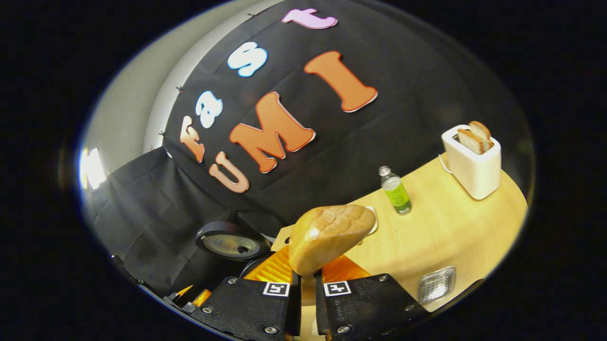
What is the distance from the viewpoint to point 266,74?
519 millimetres

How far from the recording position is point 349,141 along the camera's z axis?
602 millimetres

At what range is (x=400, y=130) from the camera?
50.7 centimetres

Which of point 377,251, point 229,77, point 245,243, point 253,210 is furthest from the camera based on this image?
point 253,210

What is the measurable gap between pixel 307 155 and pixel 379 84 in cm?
47.2

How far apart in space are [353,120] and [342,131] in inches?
2.86

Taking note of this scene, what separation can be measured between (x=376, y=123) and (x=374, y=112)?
5.3 cm

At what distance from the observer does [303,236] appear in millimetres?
78

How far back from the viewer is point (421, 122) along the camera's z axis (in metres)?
0.46

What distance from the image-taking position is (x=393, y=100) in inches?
17.86

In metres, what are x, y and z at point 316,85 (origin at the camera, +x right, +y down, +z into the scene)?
(0.048, -0.400, 0.509)

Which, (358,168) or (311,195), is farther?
(311,195)

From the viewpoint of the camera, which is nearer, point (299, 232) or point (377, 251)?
point (299, 232)

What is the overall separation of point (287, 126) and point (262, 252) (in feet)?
1.91

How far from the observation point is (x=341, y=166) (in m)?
0.67

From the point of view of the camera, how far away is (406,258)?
27.9cm

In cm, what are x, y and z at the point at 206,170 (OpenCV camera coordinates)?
(-66.2, -2.6, 87.1)

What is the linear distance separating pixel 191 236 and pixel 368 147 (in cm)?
136.8

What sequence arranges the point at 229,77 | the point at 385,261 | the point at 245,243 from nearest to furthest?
1. the point at 385,261
2. the point at 245,243
3. the point at 229,77

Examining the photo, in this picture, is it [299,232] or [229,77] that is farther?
[229,77]

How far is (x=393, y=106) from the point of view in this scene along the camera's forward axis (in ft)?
1.54

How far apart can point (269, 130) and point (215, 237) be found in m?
0.54

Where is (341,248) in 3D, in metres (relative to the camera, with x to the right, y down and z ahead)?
(0.021, 0.049, 0.075)
